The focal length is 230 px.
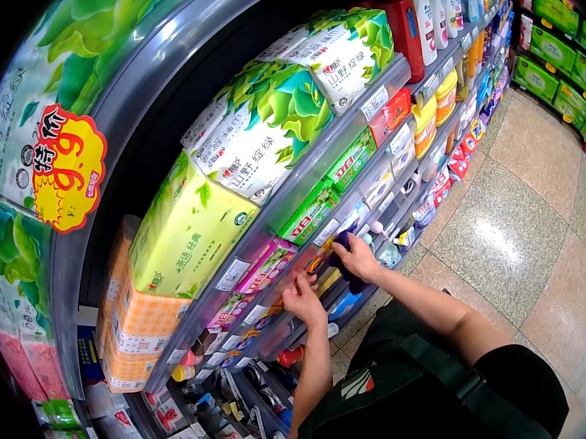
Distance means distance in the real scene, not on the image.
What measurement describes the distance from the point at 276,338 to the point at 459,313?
1.989 feet

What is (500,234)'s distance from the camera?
953 millimetres

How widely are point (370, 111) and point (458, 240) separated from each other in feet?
4.059

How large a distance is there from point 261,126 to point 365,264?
1.011ft

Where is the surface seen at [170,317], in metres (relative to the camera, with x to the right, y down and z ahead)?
(-0.186, 0.142, 0.276)

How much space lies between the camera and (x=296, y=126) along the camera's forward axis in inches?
9.13

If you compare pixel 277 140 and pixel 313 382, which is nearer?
pixel 277 140

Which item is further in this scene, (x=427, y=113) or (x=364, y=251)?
(x=427, y=113)

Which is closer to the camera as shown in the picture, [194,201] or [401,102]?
[194,201]

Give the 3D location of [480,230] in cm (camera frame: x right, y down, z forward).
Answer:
(115.0, 5.7, 103.5)

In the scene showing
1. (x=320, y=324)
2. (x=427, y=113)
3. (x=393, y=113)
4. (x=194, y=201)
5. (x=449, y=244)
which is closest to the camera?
(x=194, y=201)

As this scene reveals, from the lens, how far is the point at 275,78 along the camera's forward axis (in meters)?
0.209

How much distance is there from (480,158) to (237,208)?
1673 mm

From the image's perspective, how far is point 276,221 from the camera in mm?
309

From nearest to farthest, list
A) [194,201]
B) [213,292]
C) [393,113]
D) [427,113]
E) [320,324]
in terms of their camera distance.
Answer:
[194,201] → [213,292] → [393,113] → [320,324] → [427,113]

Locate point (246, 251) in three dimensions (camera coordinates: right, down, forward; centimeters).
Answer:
(-6.5, 4.3, 30.7)

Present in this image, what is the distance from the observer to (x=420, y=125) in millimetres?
469

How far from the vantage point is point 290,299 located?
1.431 feet

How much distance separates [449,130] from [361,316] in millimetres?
1127

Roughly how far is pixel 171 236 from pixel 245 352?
0.561 metres

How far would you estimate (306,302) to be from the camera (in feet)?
1.378

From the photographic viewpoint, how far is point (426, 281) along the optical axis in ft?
3.701

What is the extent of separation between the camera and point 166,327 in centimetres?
28.3
